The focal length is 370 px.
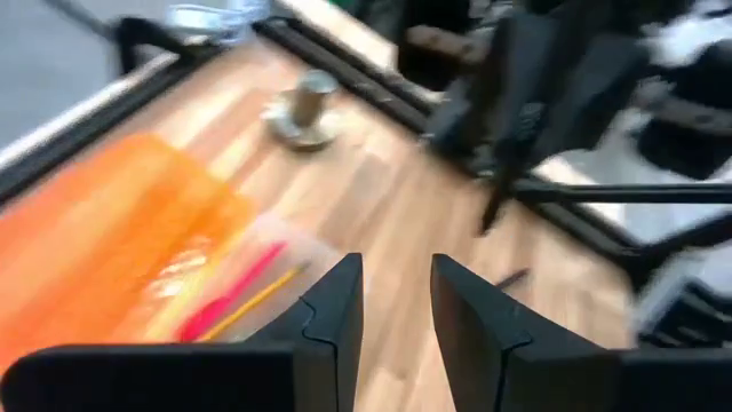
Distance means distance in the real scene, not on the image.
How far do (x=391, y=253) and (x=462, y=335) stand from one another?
0.38 m

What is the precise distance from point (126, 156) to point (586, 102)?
1.215ft

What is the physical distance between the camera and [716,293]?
666mm

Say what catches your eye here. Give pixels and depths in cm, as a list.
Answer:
- lid (103, 229): 32.3 cm
- box (247, 280): 36.0 cm

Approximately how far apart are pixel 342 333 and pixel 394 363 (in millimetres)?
350

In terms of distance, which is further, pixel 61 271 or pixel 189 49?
pixel 189 49

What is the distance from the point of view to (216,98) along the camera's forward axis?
0.47 metres

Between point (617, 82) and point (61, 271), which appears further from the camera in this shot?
point (61, 271)

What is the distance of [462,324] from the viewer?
0.08 meters

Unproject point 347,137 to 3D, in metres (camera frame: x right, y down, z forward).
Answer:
(-0.030, -0.101, 0.526)

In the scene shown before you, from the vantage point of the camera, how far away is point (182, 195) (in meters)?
0.37

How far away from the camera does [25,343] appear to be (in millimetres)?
268

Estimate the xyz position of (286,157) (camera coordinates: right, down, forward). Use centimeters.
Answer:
(-10.3, -6.5, 46.5)

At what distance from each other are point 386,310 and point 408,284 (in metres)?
0.05

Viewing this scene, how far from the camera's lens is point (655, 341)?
670 millimetres

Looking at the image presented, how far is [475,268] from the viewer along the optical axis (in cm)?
49.8

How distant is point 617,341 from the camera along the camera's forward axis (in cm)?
53.7
